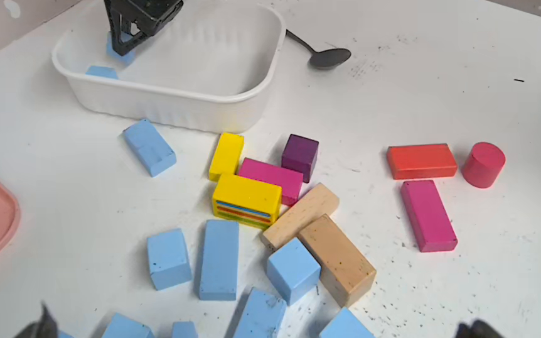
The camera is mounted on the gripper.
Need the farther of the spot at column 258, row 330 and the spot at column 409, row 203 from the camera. spot at column 409, row 203
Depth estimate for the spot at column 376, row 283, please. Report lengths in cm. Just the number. 37.0
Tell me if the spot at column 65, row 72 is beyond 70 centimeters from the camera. No
